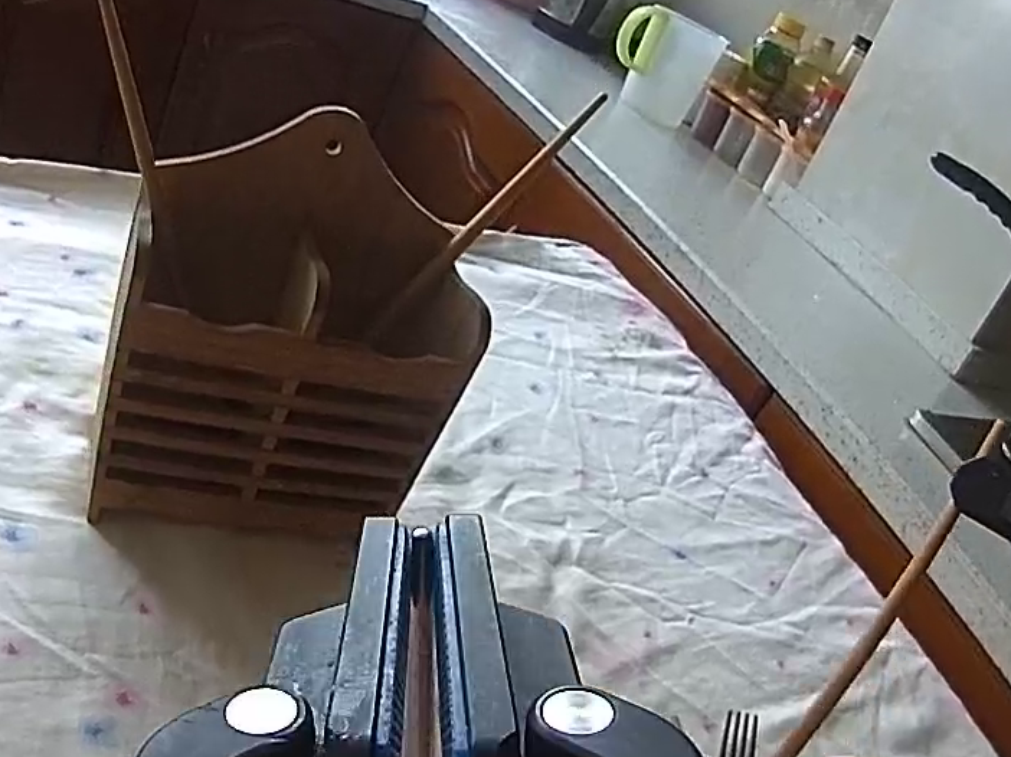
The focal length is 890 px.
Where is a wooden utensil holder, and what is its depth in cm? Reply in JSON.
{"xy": [225, 426], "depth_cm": 35.7}
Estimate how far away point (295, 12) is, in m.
1.324
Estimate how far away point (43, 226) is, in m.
0.541
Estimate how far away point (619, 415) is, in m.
0.621
